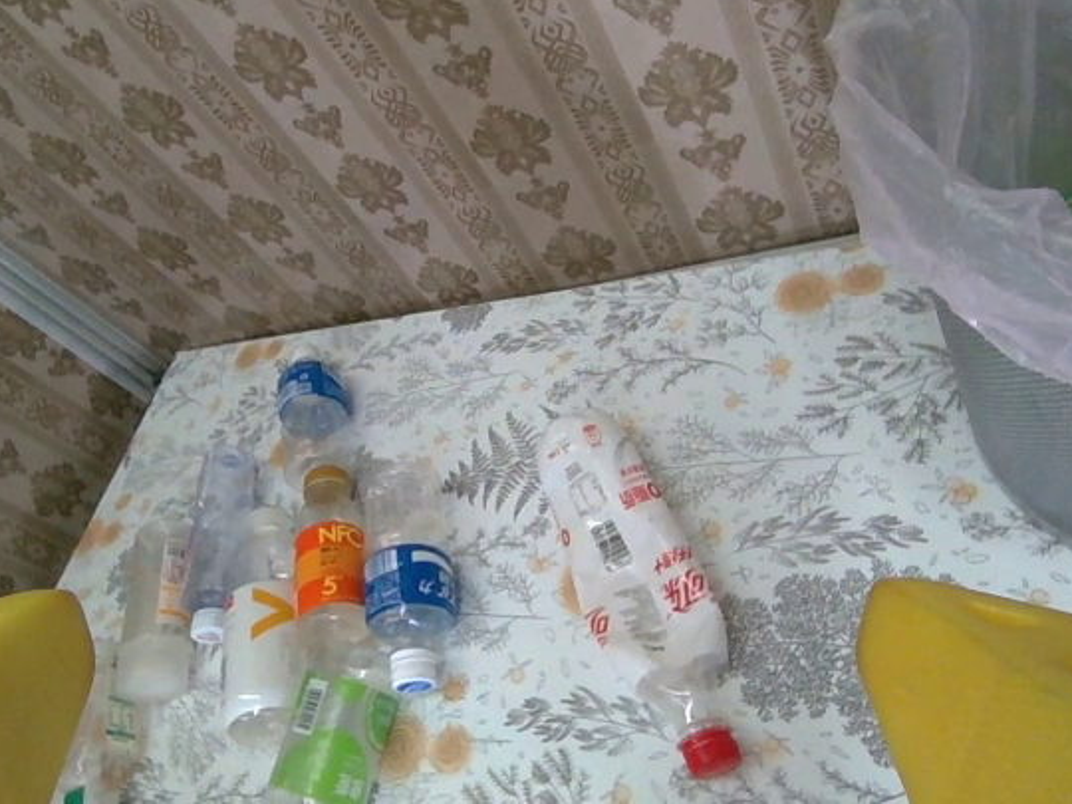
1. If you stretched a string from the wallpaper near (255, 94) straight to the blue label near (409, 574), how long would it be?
They're about 394 millimeters apart.
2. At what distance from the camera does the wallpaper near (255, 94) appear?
About 627 millimeters from the camera.
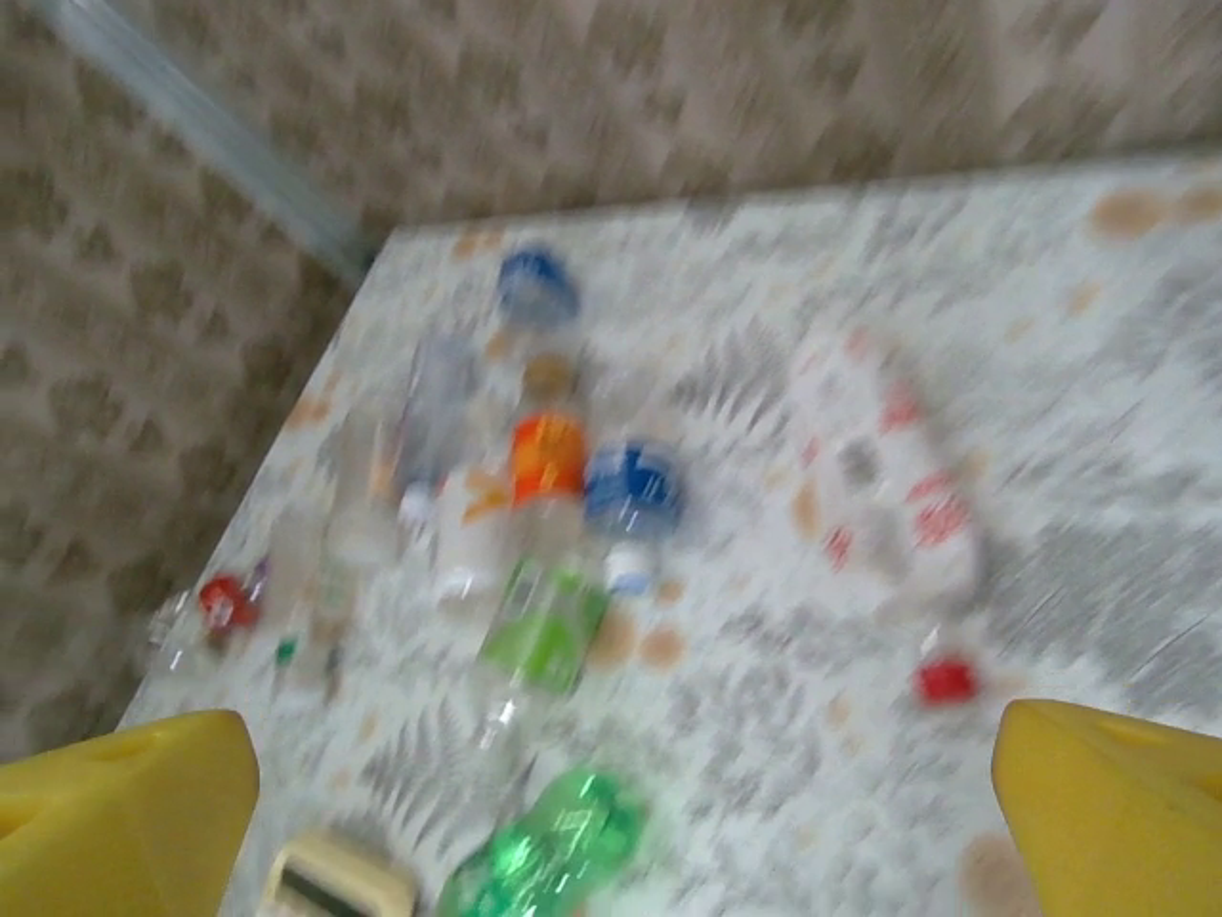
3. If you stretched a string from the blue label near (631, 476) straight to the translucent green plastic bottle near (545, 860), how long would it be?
They're about 230 millimeters apart.
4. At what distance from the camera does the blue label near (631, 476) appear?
About 492 millimeters from the camera.
